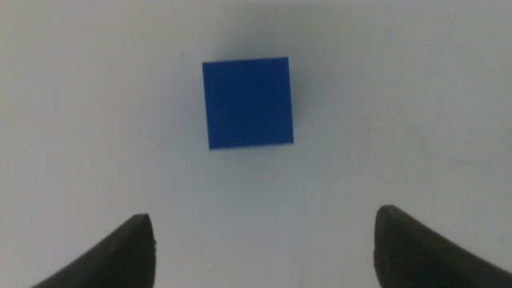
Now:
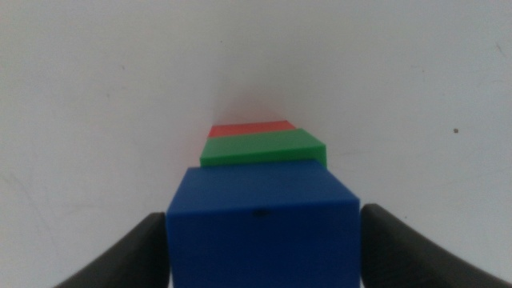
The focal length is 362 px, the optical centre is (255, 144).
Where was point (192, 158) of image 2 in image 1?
out of view
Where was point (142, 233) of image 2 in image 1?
on the gripper
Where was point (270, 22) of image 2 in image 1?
out of view
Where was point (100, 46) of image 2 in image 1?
out of view
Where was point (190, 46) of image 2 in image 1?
out of view
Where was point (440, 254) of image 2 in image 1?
on the gripper
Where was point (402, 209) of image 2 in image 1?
out of view
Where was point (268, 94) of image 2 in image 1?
out of view
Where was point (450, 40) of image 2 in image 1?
out of view
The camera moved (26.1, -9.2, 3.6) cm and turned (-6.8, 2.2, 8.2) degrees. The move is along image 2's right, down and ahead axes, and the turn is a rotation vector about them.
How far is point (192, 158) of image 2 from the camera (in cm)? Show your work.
In image 1: out of view, so can't triangulate
Estimated depth ≈ 23.9 cm
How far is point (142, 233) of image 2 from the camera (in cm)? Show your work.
In image 1: it moves with the camera, so can't triangulate
Estimated depth ≈ 10.1 cm
